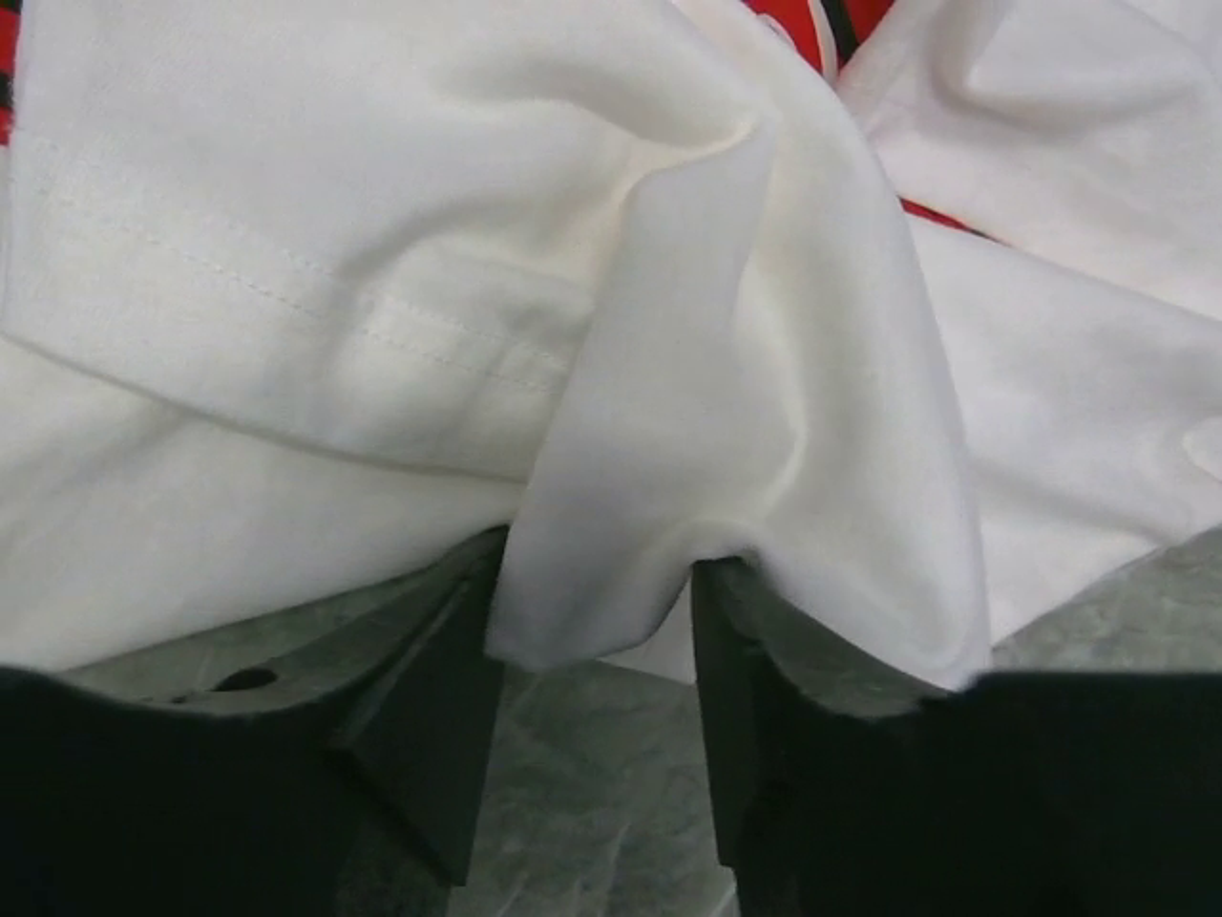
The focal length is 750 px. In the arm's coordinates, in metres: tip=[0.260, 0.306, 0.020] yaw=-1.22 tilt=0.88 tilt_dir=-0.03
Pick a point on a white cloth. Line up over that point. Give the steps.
White cloth: pixel (472, 237)
Spot straight below the gripper: (599, 547)
Error right in the image ≈ -0.027 m
Error up in the image ≈ 0.056 m
Image right, in the arm's axes = (cos(yaw), sin(yaw)) = (cos(-1.22), sin(-1.22)) = (0.344, -0.939)
Image up, in the arm's axes = (-sin(yaw), cos(yaw)) = (0.939, 0.344)
Move = error right × image right + error up × image up = -0.027 × (0.344, -0.939) + 0.056 × (0.939, 0.344) = (0.043, 0.045) m
Goal = tip + move = (0.260, 0.306) + (0.043, 0.045) = (0.303, 0.351) m
Length of the move = √(0.043² + 0.045²) = 0.062 m
Already lined up (within 0.02 m)? 0.062 ≥ 0.02, so no
